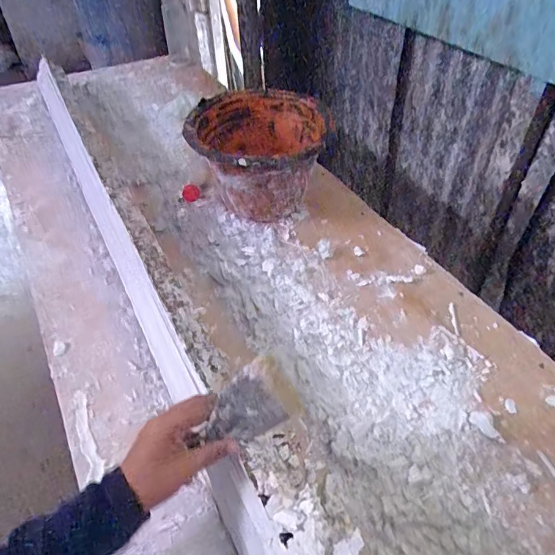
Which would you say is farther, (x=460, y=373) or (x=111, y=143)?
(x=111, y=143)

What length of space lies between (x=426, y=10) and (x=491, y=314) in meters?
0.812

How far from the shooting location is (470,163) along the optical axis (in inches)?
47.66

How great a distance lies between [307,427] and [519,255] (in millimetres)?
849

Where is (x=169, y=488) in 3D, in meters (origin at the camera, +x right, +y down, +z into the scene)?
(-0.098, 0.189, 0.399)

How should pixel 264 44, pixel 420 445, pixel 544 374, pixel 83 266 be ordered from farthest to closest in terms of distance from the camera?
1. pixel 264 44
2. pixel 83 266
3. pixel 544 374
4. pixel 420 445

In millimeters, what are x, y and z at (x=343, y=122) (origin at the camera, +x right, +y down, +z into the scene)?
(241, -569, 1628)

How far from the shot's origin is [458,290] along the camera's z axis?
2.284ft

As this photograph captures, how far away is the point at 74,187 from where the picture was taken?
3.017ft

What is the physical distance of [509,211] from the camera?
1086mm

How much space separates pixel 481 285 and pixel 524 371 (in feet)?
2.257

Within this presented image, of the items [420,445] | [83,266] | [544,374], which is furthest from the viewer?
[83,266]

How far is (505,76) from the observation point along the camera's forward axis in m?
1.002

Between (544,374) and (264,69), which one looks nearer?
(544,374)

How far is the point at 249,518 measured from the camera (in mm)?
398

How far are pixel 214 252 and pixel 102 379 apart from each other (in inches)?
10.46

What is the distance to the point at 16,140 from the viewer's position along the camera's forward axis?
3.240 feet

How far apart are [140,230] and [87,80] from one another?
69.4cm

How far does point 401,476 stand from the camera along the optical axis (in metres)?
0.489

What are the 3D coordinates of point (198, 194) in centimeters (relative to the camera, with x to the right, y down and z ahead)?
(-14.8, -15.6, 83.0)

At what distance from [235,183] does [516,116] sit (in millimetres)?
652

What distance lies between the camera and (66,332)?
65.7cm

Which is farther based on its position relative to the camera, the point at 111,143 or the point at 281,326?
the point at 111,143
